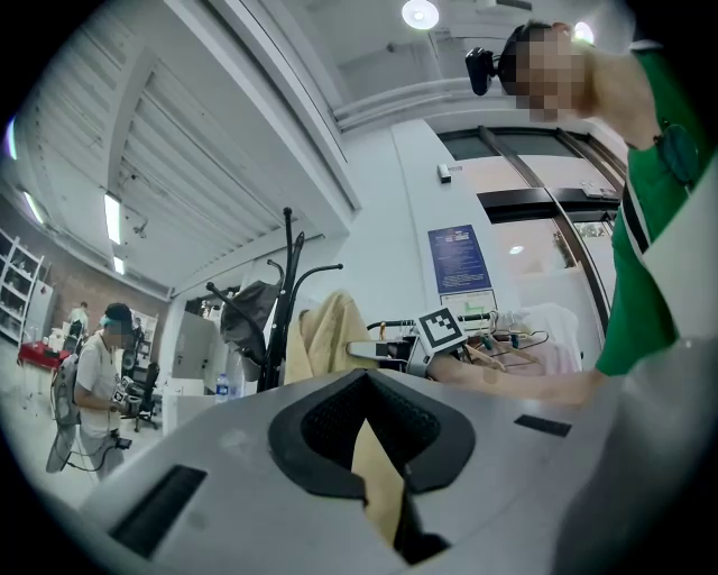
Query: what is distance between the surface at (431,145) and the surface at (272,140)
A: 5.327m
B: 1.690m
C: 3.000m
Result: B: 1.690m
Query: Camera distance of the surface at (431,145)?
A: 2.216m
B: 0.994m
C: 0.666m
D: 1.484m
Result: D: 1.484m
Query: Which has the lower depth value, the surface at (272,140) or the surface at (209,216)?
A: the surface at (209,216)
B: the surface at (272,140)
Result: B: the surface at (272,140)
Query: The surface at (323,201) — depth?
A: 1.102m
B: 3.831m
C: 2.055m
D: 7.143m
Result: A: 1.102m
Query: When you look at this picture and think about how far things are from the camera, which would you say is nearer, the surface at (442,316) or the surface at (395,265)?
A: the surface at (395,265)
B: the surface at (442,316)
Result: B: the surface at (442,316)
